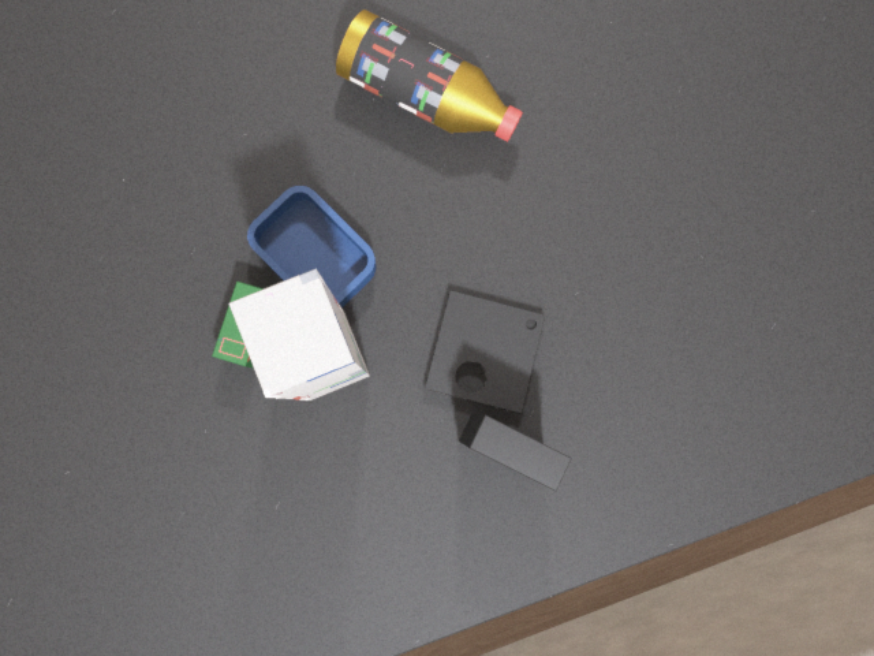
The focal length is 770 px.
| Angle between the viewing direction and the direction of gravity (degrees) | 6 |
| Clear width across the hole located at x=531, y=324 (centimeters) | 1 |
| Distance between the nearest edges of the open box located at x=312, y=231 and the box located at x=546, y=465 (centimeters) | 16 |
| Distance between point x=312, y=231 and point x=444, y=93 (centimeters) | 18 |
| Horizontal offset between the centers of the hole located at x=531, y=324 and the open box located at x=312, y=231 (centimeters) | 21 |
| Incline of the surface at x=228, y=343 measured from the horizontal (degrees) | 0 |
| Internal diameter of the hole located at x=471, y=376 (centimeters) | 3 |
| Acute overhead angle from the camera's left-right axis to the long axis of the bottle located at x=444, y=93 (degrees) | 27 |
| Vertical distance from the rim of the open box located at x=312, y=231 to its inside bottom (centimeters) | 3 |
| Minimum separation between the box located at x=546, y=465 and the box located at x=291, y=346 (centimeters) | 10 |
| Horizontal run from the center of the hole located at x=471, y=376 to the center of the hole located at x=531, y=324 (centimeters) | 7 |
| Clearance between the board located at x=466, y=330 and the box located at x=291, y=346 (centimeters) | 5 |
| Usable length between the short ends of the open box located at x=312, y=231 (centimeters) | 10 |
